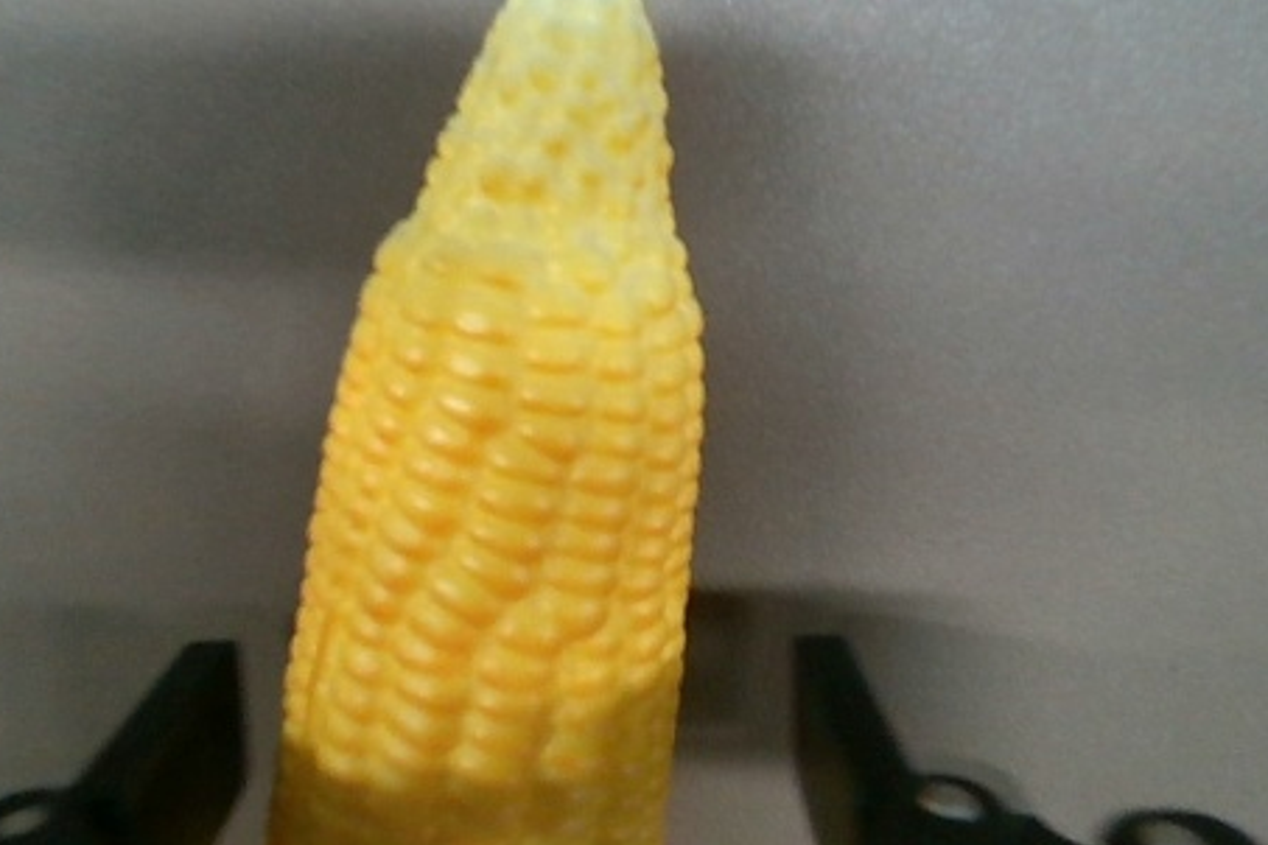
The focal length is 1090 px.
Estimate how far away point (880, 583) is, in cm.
14.8
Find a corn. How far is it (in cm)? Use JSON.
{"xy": [530, 407], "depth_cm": 10.5}
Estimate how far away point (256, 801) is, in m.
0.159
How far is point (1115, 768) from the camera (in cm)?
15.2
